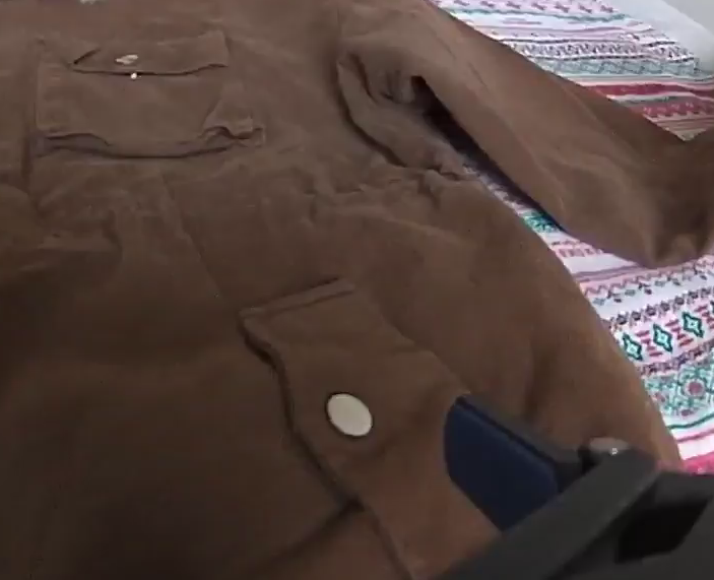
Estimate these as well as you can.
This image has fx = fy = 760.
Would you say the spot at pixel (701, 28) or the spot at pixel (521, 133) is farther from the camera?
The spot at pixel (701, 28)
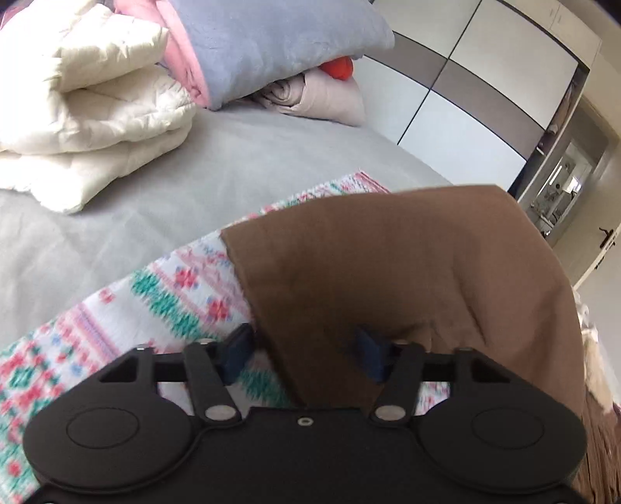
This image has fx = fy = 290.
Would you say the spot at pixel (348, 135) or the spot at pixel (240, 327) is farther from the camera?
The spot at pixel (348, 135)
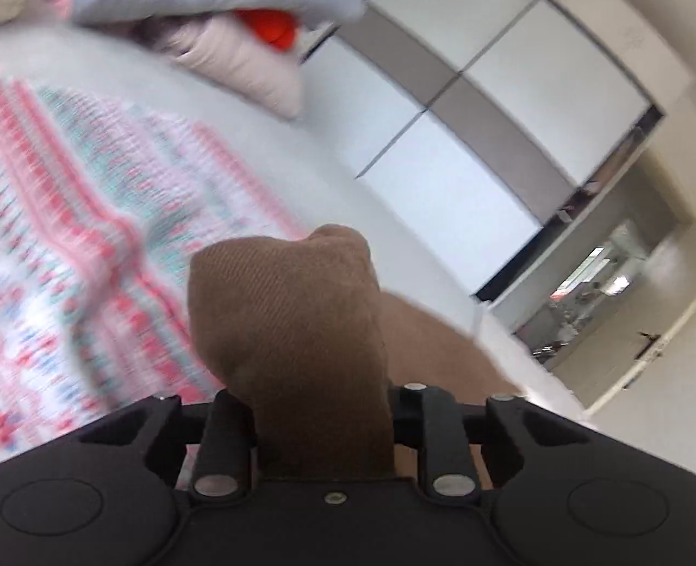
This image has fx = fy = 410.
Would you say the spot at pixel (659, 357) or the spot at pixel (382, 220) is farther from the camera?
The spot at pixel (659, 357)
